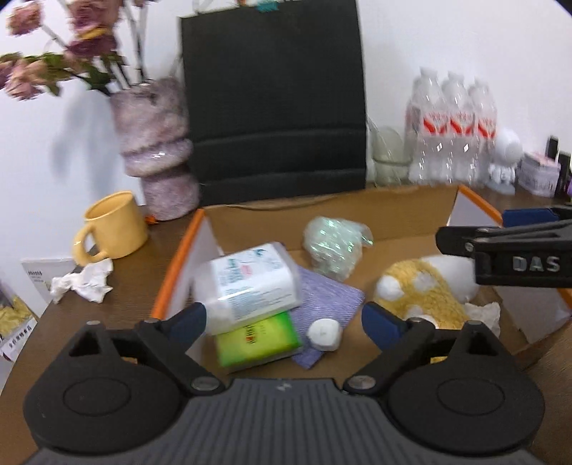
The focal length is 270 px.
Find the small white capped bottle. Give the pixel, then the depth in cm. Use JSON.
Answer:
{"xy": [324, 334], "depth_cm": 20.9}

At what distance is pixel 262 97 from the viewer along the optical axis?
0.329 m

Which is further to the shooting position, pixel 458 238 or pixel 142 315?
pixel 142 315

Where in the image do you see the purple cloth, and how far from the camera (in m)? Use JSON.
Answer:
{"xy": [329, 297], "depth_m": 0.245}

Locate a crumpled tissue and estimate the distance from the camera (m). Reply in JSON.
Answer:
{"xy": [84, 284], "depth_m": 0.291}

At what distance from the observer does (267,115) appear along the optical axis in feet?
1.122

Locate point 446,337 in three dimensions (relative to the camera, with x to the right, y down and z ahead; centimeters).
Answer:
(6.0, 3.6, 8.1)

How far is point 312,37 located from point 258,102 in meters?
0.121

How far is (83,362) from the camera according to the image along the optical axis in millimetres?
54

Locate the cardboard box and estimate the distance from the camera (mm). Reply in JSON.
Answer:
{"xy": [393, 211], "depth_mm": 307}

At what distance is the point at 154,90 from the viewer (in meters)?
0.318

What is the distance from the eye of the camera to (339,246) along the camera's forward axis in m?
0.253

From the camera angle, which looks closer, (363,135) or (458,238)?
(458,238)

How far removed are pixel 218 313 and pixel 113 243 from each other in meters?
0.266

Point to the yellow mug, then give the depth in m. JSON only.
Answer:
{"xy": [114, 227], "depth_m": 0.338}

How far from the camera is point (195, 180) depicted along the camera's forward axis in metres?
0.457

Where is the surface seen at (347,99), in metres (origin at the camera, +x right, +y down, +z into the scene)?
(0.085, -0.191, 0.321)

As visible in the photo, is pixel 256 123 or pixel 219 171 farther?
pixel 219 171

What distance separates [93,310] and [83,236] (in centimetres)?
11.1

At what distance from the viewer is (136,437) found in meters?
0.036

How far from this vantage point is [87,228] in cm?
31.4

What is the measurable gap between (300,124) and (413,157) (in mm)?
230
